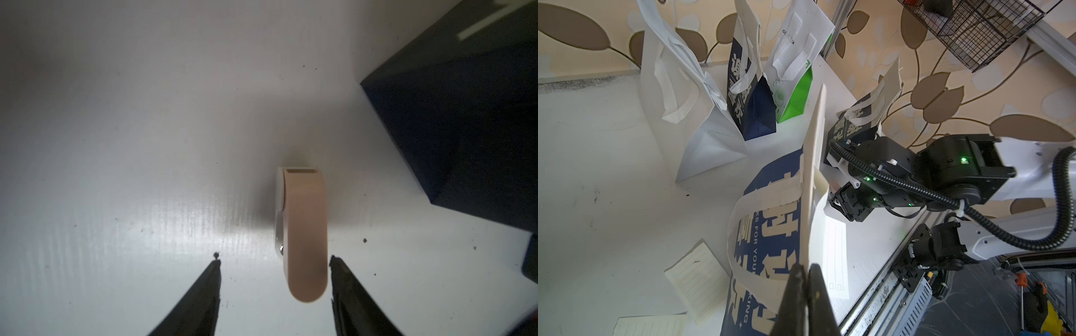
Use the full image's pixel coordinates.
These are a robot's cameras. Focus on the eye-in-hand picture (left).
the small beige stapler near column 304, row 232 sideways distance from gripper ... Right 1.5 cm.
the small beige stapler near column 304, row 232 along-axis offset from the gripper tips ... 1.0 cm.
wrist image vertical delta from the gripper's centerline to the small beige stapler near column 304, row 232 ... Up 1.5 cm.
